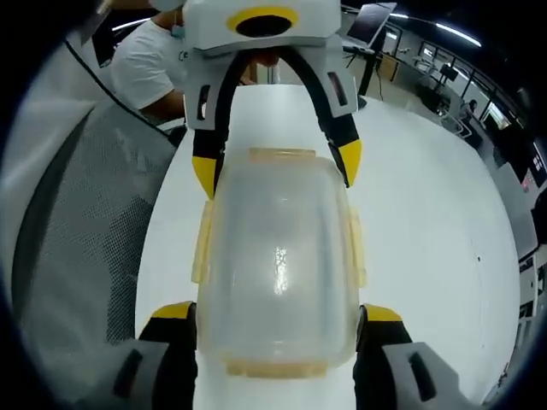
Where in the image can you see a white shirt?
(158, 64)

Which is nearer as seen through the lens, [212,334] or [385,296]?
[212,334]

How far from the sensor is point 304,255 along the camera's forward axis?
0.537ft

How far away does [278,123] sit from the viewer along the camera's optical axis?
303 millimetres

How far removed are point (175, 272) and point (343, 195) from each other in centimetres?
20.7

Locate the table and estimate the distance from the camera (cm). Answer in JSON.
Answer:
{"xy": [427, 223], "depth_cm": 21.5}

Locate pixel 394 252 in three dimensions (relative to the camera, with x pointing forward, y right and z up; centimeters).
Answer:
(19.4, 15.6, -4.6)

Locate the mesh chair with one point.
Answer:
(78, 223)

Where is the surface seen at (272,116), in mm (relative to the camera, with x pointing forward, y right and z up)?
(314, -5, 198)

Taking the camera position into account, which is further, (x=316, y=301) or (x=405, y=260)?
(x=405, y=260)

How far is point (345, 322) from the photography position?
12.9 centimetres

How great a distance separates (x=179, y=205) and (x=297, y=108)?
0.30 meters

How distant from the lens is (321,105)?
0.365ft

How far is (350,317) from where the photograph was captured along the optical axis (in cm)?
13.1

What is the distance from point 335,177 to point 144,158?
0.28m

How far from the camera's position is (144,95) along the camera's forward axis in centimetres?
34.7

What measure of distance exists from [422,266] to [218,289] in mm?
260

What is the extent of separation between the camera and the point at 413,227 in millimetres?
210

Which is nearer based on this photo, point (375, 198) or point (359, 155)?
point (359, 155)

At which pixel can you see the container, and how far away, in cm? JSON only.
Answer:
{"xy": [276, 256], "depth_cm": 16.3}

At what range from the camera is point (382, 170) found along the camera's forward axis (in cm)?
25.8
